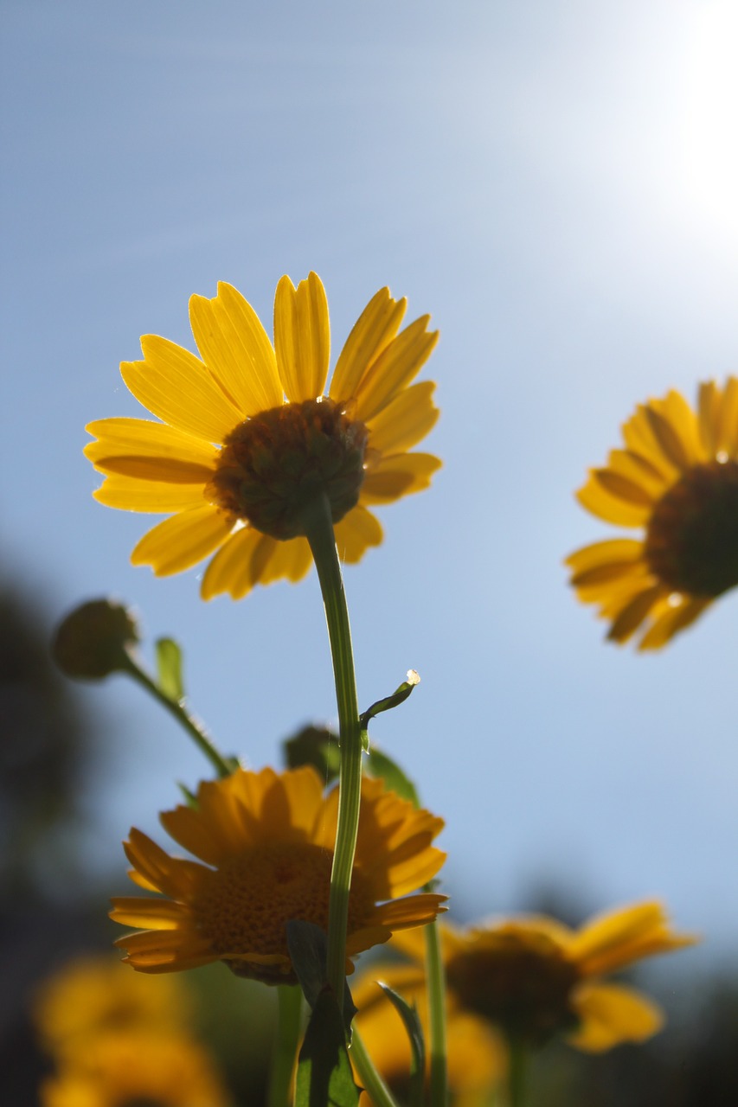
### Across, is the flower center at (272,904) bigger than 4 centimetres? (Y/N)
N

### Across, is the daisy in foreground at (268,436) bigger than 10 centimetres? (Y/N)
N

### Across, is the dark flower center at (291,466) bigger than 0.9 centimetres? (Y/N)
Y

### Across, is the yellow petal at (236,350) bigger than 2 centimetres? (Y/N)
N

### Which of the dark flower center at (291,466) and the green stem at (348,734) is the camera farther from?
dark flower center

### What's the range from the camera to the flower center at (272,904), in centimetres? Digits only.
16.8

